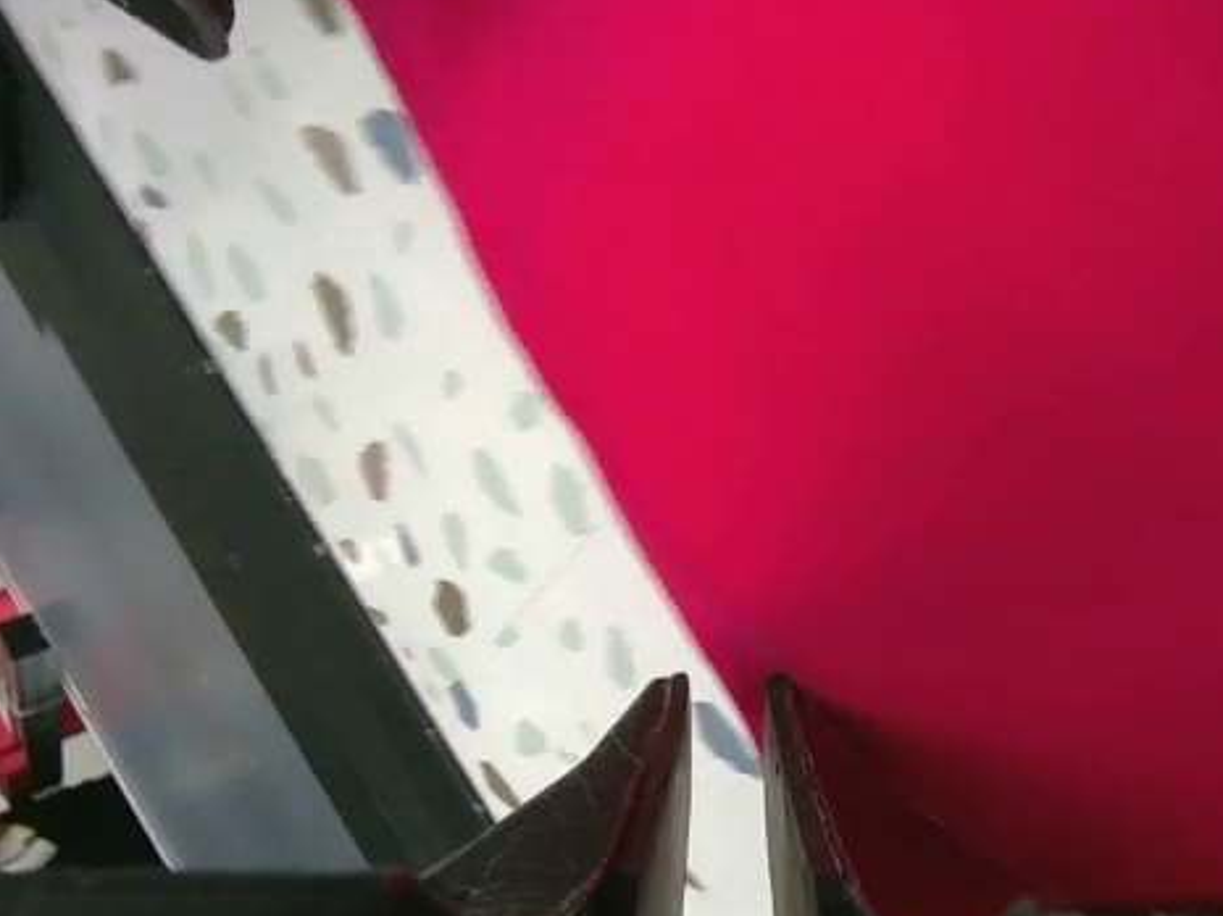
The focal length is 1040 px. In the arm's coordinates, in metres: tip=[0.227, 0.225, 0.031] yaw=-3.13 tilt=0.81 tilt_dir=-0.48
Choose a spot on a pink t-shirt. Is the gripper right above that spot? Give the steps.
Pink t-shirt: at (1037, 325)
Where the gripper would land: (746, 689)
Error right in the image ≈ 0.038 m
Error up in the image ≈ 0.062 m
Image right, in the arm's axes = (cos(yaw), sin(yaw)) = (cos(-3.13), sin(-3.13)) = (-1.000, -0.012)
Image up, in the arm's axes = (-sin(yaw), cos(yaw)) = (0.012, -1.000)
Move = error right × image right + error up × image up = 0.038 × (-1.000, -0.012) + 0.062 × (0.012, -1.000) = (-0.037, -0.062) m
Target = tip + move = (0.227, 0.225) + (-0.037, -0.062) = (0.190, 0.163) m
Length of the move = √((-0.037)² + (-0.062)²) = 0.072 m
Lined up (within 0.02 m)? 0.072 ≥ 0.02, so no
